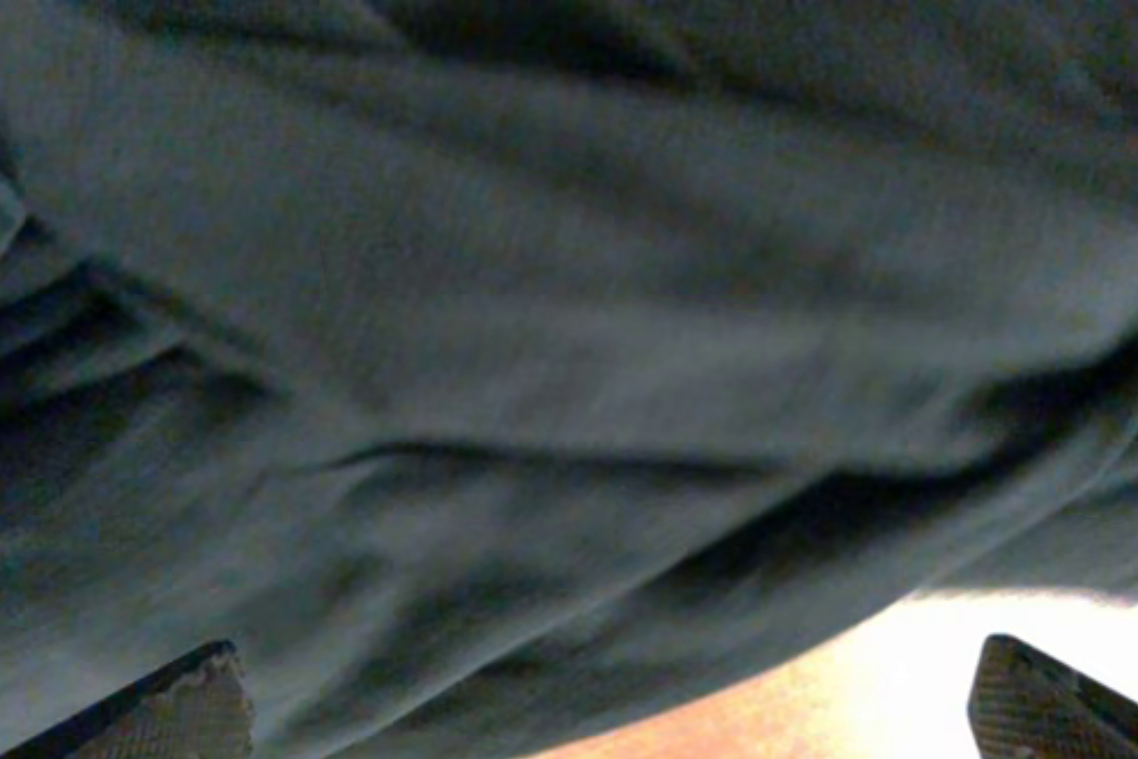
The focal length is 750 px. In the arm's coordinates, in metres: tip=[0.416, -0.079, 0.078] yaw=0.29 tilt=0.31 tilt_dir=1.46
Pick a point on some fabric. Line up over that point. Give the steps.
Fabric: pixel (500, 346)
Where the gripper would land: (565, 489)
Error right in the image: about -0.015 m
Error up in the image: about 0.036 m
Image right, in the arm's axes = (cos(yaw), sin(yaw)) = (cos(0.29), sin(0.29)) = (0.958, 0.286)
Image up, in the arm's axes = (-sin(yaw), cos(yaw)) = (-0.286, 0.958)
Move = error right * image right + error up * image up = -0.015 * (0.958, 0.286) + 0.036 * (-0.286, 0.958) = (-0.025, 0.030) m
Goal = tip + move = (0.416, -0.079) + (-0.025, 0.030) = (0.391, -0.049) m
Length of the move = sqrt((-0.025)^2 + 0.030^2) = 0.039 m
Lined up to begin with (within 0.02 m)? 0.039 >= 0.02, so no
